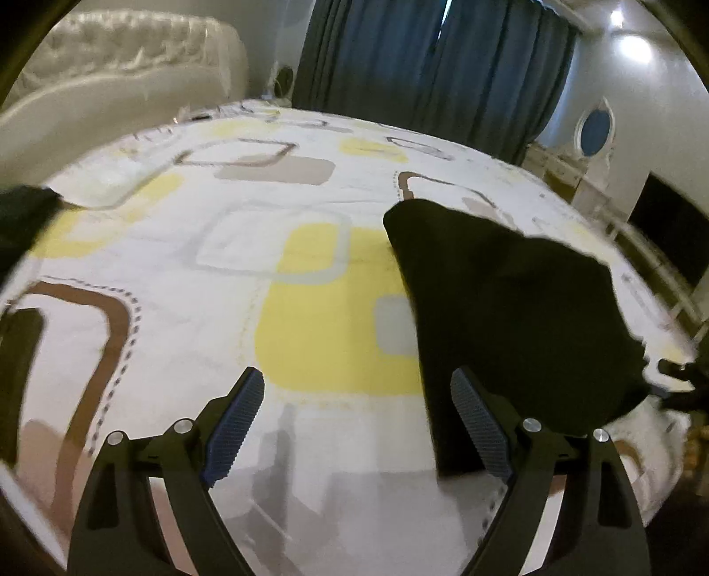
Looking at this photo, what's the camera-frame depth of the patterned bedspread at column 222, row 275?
The patterned bedspread at column 222, row 275 sits about 213 millimetres away.
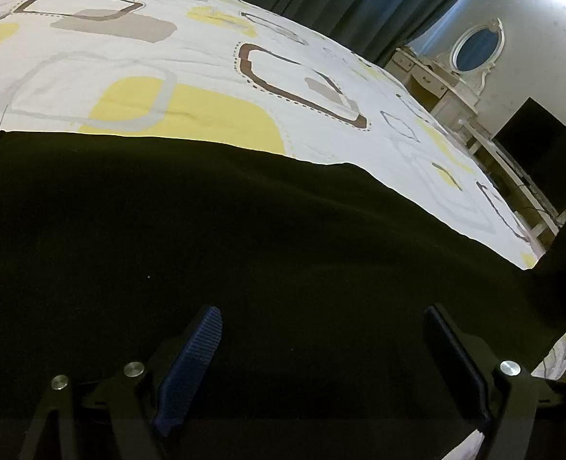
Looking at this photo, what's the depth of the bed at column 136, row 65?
The bed at column 136, row 65 sits about 265 millimetres away.
